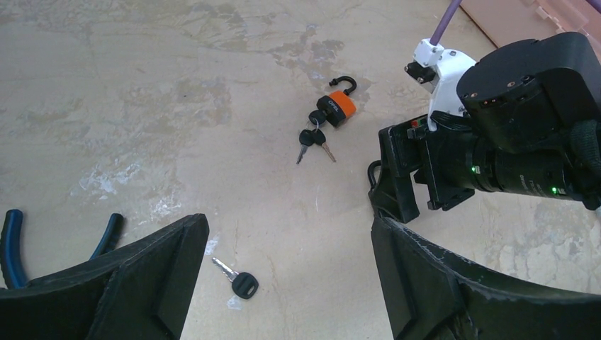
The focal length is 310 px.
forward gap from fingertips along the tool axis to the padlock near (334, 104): 28.3 cm.
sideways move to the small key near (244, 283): Left by 6.1 cm.
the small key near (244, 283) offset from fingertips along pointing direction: 5.7 cm.
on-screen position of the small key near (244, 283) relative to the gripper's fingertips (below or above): Below.
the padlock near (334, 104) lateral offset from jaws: Right by 5.0 cm.
